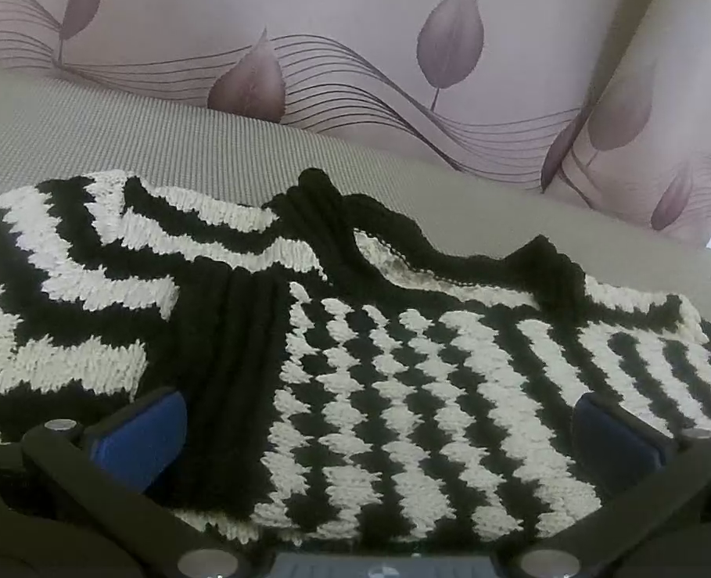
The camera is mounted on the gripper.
Q1. Please tell me the depth of pixel (x=623, y=424) as seen from the camera.
A1. 4.2 inches

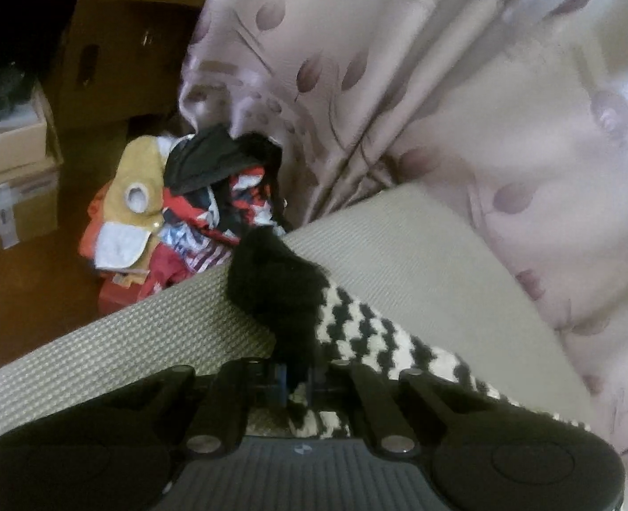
Q2. Please tell me the depth of pixel (x=331, y=370) as seen from the camera.
A2. 4.0 inches

